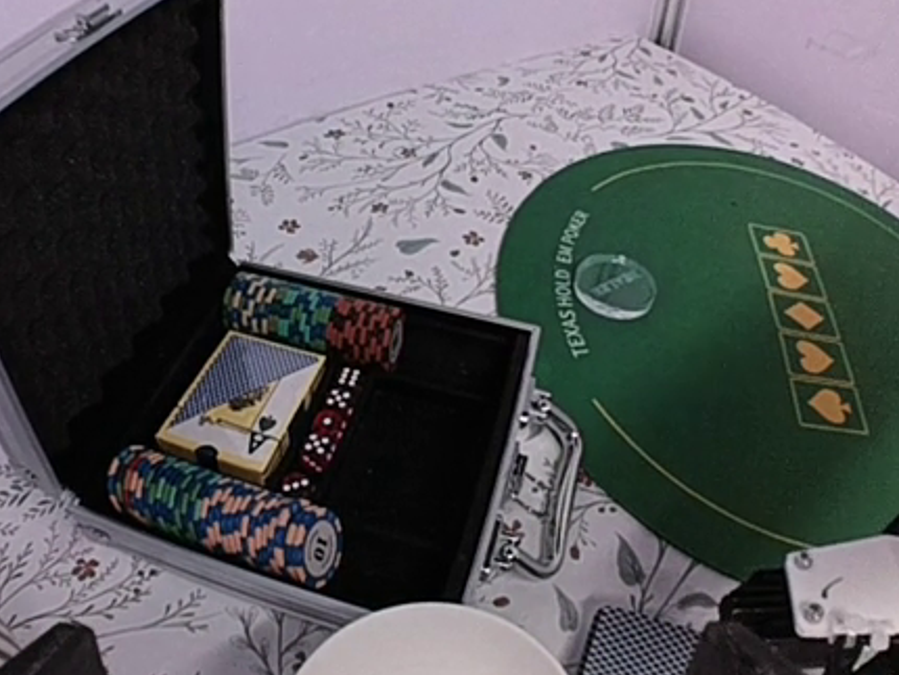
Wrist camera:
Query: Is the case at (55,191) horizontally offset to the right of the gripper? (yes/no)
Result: no
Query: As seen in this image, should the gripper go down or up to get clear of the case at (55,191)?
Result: down
